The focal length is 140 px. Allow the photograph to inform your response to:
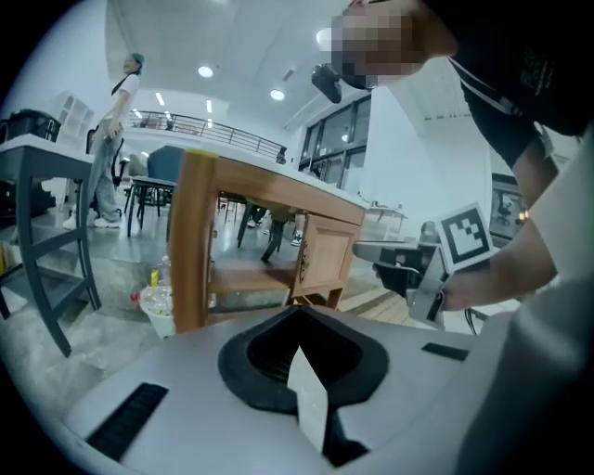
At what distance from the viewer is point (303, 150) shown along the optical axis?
5440 millimetres

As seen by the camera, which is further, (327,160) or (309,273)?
(327,160)

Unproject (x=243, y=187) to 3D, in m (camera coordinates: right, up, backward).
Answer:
(-0.124, 0.110, -0.302)

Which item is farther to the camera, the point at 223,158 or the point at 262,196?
the point at 262,196

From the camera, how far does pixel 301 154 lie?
544.0 cm

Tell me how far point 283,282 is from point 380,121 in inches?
150.00

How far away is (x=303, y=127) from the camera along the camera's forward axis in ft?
17.128

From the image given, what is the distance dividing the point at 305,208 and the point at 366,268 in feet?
5.208

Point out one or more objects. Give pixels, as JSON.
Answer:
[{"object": "open door", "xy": [189, 240]}, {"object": "plastic cup", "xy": [157, 301]}]

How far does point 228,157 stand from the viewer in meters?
0.267

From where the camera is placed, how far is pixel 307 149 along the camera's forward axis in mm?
5316

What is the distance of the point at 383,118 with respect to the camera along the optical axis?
226.5cm

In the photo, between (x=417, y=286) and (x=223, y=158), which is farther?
(x=223, y=158)

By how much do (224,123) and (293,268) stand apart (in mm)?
6806

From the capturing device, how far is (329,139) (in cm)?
426.5

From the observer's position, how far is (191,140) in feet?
12.855

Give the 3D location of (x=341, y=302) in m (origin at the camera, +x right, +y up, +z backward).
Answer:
(0.270, -0.418, -0.800)

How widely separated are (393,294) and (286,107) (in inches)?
279.64
